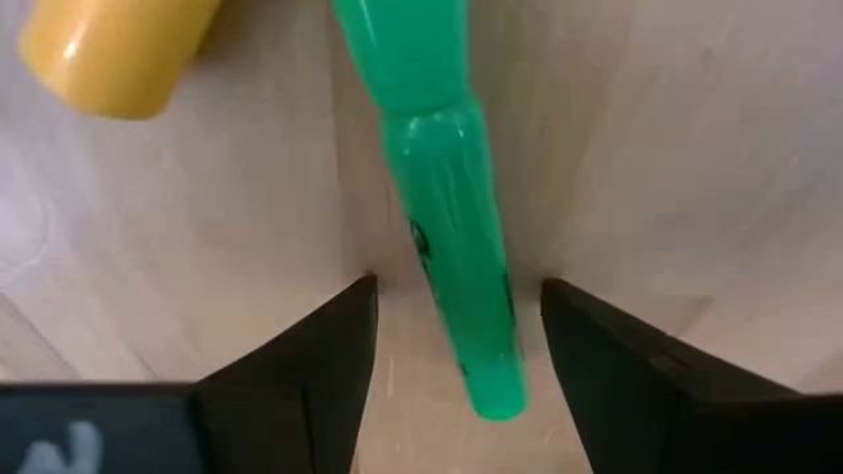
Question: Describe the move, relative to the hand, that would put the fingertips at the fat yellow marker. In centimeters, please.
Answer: Left: 5.7 cm; up: 6.0 cm; back: 2.7 cm.

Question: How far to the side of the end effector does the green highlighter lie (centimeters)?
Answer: Left: 1.3 cm.

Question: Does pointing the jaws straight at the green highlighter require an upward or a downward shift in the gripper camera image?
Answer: Up.

